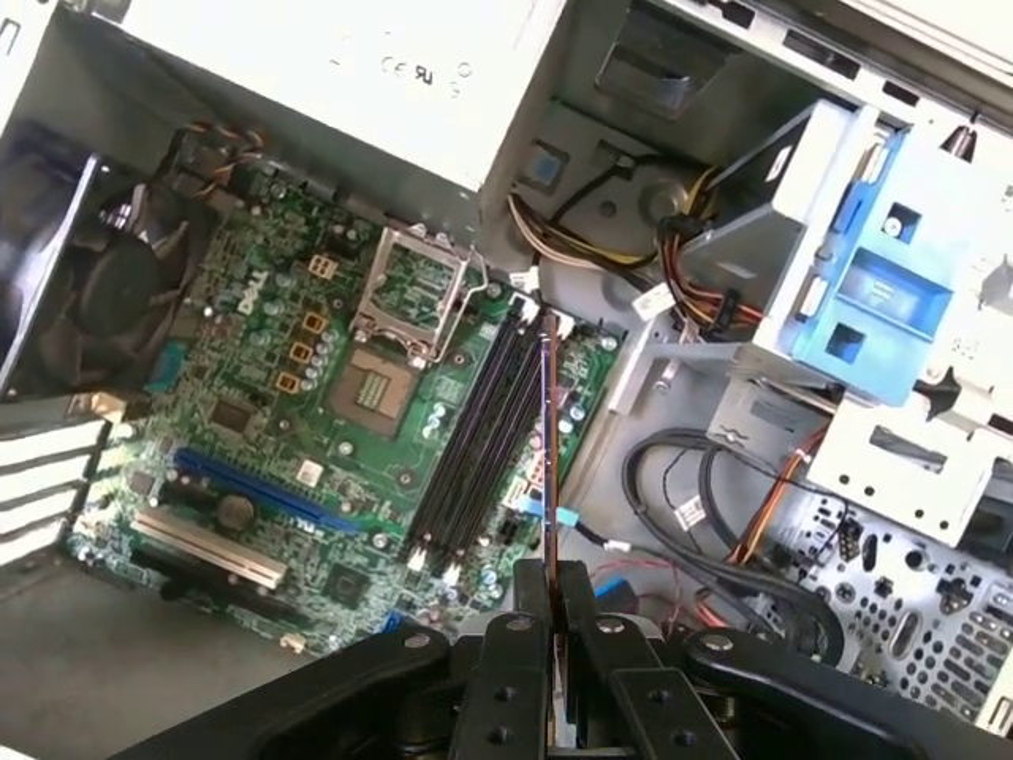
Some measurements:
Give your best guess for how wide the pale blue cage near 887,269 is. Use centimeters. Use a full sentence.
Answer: The estimated width of the pale blue cage near 887,269 is 4.3 centimeters.
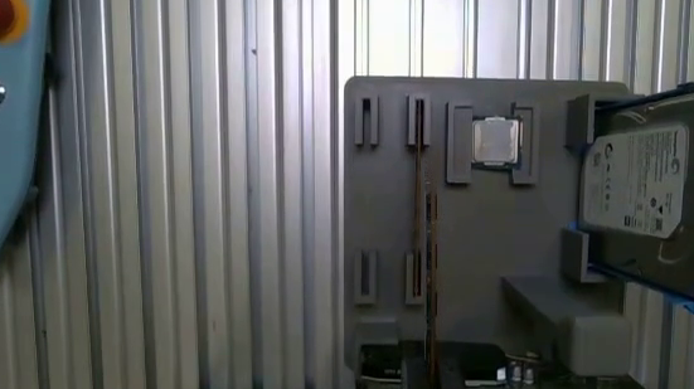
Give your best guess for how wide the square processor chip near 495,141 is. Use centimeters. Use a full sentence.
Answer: The estimated width of the square processor chip near 495,141 is 3.1 centimeters.
